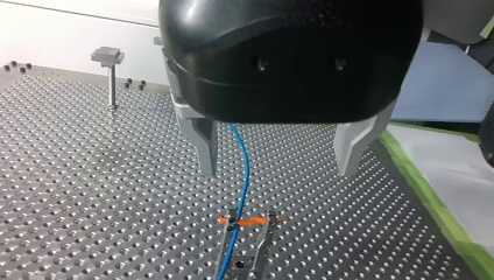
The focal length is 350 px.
[request] depth of the metal clip located at x=261, y=249
(Unit: meters) Round it. Just the number.
[reply] 0.23
[request] Check whether the distance from the camera to pixel x=385, y=205 is below 1.3 metres.
[reply] Yes
[request] In this picture, how far from the camera is pixel x=459, y=30? (Unit: meters) Round it. Just the number.
[reply] 1.24
[request] Find the distance between pixel x=288, y=197 and the camera. (Unit: meters) Round it. Just the number.
[reply] 0.52
[request] camera to pixel x=140, y=80 distance pls
(Unit: meters) Round it. Just the number.
[reply] 0.84
